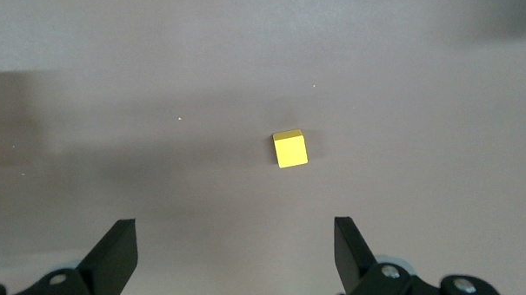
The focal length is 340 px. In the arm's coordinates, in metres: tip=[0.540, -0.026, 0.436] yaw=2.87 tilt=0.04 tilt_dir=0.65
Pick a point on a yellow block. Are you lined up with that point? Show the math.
Yellow block: at (289, 143)
Going straight down, the gripper lands at: (255, 99)
Gap right in the image ≈ 0.056 m
Gap up in the image ≈ -0.068 m
Image right, in the arm's axes = (cos(yaw), sin(yaw)) = (cos(2.87), sin(2.87)) = (-0.963, 0.268)
Image up, in the arm's axes = (-sin(yaw), cos(yaw)) = (-0.268, -0.963)
Move = gap right * image right + gap up * image up = 0.056 * (-0.963, 0.268) + (-0.068) * (-0.268, -0.963) = (-0.036, 0.080) m
New position = tip + move = (0.540, -0.026) + (-0.036, 0.080) = (0.504, 0.054) m
Length of the move = sqrt((-0.036)^2 + 0.080^2) = 0.088 m
Lined up (within 0.02 m)? 0.088 >= 0.02, so no
